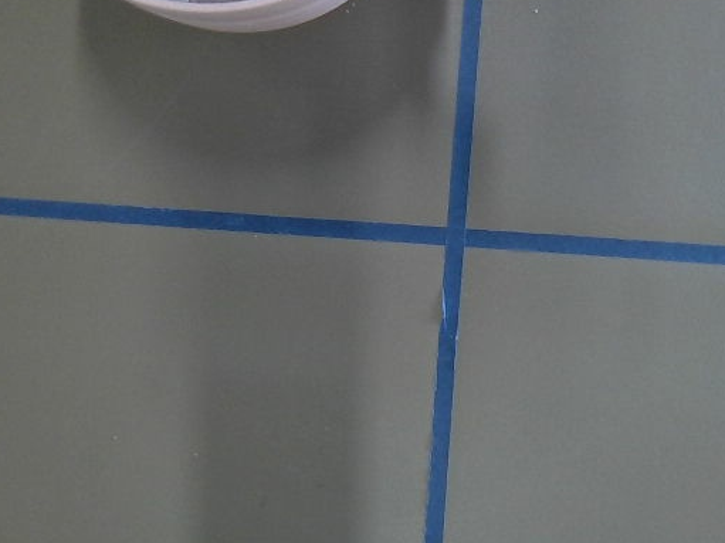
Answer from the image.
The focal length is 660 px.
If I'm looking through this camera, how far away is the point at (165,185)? 14.5 in
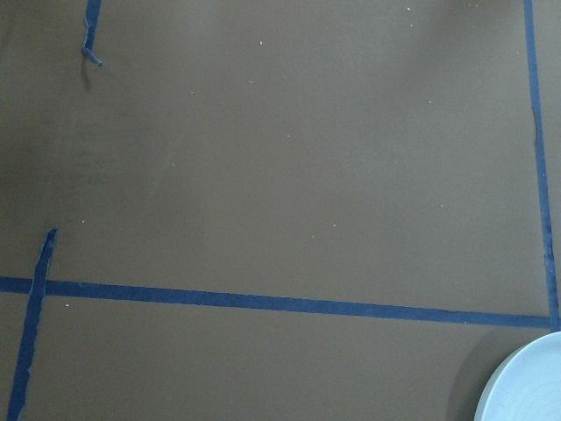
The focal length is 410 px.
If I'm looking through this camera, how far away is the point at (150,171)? 11.9 in
